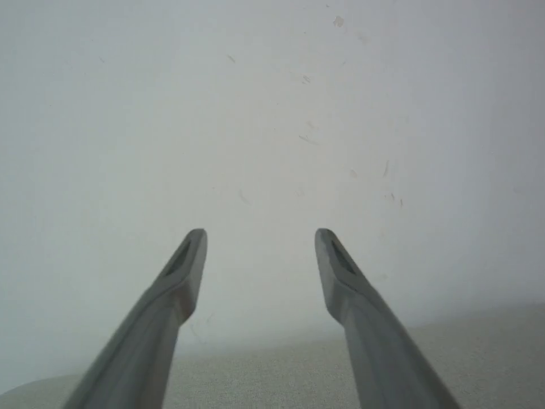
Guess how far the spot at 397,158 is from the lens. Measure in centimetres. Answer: 49.2 cm
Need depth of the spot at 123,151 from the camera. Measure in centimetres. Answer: 42.6 cm
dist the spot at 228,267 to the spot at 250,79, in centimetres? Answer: 32.0 cm
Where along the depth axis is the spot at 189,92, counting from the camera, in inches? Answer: 16.5 in
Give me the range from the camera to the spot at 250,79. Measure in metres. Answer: 0.427 m
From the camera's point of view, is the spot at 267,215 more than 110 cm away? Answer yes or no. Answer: no
